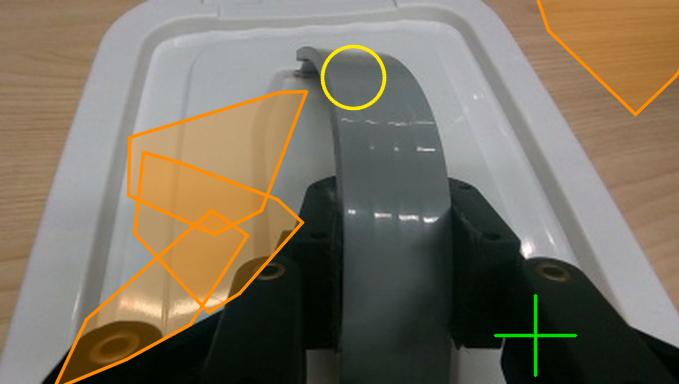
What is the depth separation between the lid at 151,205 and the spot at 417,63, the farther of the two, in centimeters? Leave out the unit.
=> 3.3
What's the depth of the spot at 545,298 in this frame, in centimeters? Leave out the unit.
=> 6.3
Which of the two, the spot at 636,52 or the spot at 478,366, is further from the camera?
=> spot at 636,52
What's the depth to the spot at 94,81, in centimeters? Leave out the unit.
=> 16.0
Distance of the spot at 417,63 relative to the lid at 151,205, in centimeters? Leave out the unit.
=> 12.1
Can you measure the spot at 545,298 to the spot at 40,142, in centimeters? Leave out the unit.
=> 17.5
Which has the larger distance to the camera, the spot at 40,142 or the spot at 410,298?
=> spot at 40,142
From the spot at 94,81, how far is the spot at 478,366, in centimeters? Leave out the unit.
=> 17.2
